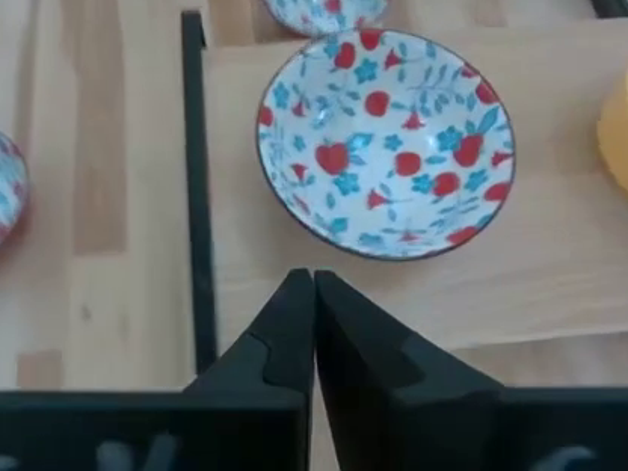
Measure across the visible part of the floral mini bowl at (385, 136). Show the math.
Real size ≈ 12.2 cm
Edges: (295, 54), (475, 233)
Size in pixels = √((475 - 295)² + (233 - 54)²) = 254 px
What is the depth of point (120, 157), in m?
0.452
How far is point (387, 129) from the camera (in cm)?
27.8
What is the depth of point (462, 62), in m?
0.246
